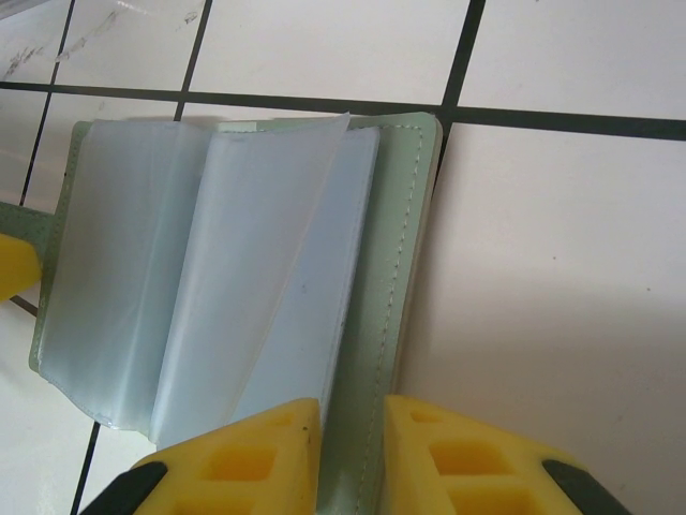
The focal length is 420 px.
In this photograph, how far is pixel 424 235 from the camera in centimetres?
10.0

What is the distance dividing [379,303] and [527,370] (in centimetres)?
3.4

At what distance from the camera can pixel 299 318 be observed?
10.5 cm

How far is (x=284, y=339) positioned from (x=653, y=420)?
3.06 inches

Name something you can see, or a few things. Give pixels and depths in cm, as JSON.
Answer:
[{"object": "grey-green card holder", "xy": [402, 268], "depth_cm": 9.5}]

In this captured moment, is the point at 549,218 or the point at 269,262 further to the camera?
the point at 269,262

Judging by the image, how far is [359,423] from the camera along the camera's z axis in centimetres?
9.5

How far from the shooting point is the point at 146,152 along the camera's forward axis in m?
0.139

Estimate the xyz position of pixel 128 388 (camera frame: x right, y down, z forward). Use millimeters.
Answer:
(-66, 39, 130)

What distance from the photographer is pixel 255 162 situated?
118 mm

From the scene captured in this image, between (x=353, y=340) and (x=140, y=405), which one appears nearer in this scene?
(x=353, y=340)

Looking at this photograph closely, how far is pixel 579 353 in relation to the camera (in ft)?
0.270

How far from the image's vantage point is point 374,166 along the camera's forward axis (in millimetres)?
99

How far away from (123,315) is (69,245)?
0.046 meters

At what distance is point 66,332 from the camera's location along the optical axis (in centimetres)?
15.1

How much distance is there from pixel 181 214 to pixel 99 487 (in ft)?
0.340

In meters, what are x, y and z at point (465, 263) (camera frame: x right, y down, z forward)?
(0.028, 0.000, 0.095)

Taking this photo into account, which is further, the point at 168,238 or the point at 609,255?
the point at 168,238
